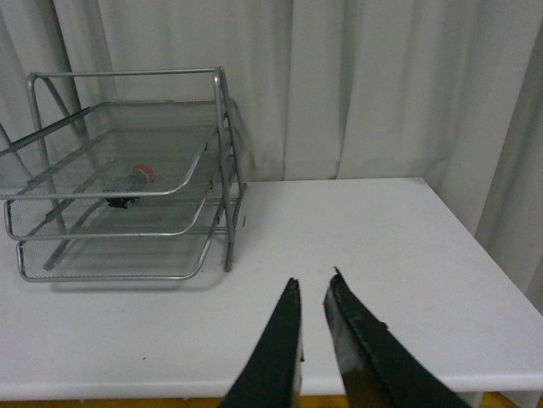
What distance separates the surface at (55, 19) from the surface at (396, 90)? I need it in cm. Just the number.
Answer: 61.8
Depth estimate for the surface at (290, 240), please. I need it in cm. Just the number.
Answer: 56.0
Would you say the surface at (276, 105) lies more than 30 cm from where the camera is? Yes or no?
Answer: Yes
Depth to the surface at (71, 48), please. I need it in cm. Just the number.
Answer: 58.8
In this picture, how far from the camera is the surface at (55, 19)? I need it in cm. Just the number.
Answer: 57.7
Distance from camera to the surface at (274, 62): does it exceed 31 cm? Yes or no?
Answer: Yes
